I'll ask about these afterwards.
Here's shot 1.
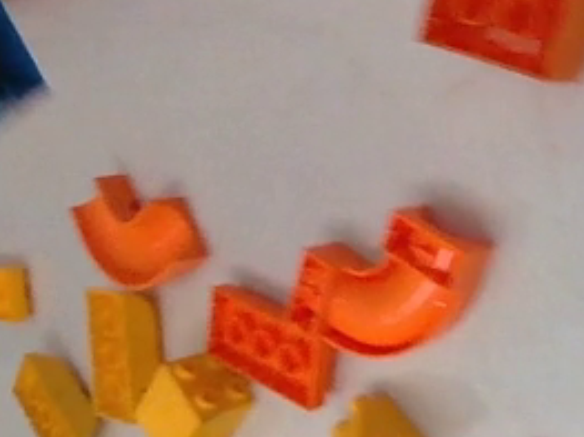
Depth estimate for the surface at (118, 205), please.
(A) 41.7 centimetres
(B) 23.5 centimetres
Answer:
(A) 41.7 centimetres
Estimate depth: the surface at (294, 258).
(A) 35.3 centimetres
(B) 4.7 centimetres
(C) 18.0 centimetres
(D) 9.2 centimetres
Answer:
(A) 35.3 centimetres
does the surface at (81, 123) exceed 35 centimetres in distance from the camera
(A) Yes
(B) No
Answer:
(A) Yes
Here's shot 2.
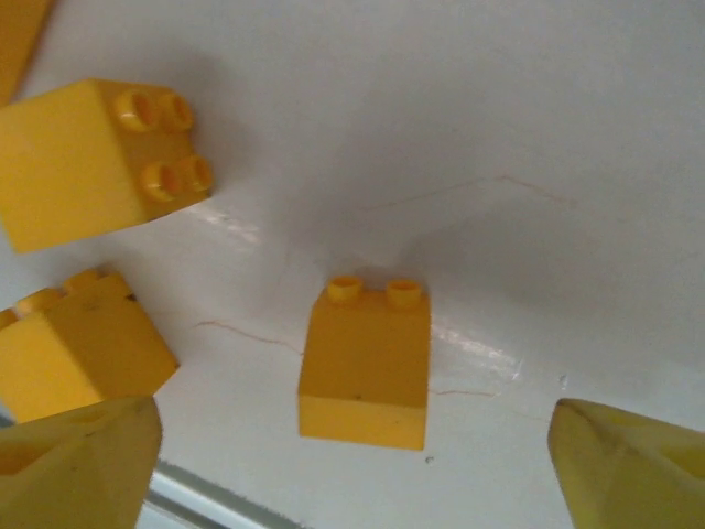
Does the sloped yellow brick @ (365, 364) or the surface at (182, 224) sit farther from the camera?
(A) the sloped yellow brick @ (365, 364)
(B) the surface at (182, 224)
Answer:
(B) the surface at (182, 224)
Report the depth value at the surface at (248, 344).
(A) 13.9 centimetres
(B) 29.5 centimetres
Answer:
(A) 13.9 centimetres
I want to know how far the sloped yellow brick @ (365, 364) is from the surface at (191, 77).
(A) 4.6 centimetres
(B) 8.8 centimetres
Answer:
(B) 8.8 centimetres
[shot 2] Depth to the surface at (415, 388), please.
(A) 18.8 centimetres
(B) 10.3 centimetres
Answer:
(B) 10.3 centimetres
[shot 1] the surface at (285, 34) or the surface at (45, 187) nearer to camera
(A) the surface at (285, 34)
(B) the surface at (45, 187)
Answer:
(A) the surface at (285, 34)
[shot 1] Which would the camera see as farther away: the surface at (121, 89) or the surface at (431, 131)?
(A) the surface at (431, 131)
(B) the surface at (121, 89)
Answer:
(B) the surface at (121, 89)
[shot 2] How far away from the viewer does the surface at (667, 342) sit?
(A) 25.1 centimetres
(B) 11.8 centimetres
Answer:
(B) 11.8 centimetres
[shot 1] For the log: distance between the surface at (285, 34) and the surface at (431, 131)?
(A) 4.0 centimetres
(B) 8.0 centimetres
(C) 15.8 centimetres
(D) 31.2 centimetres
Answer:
(B) 8.0 centimetres
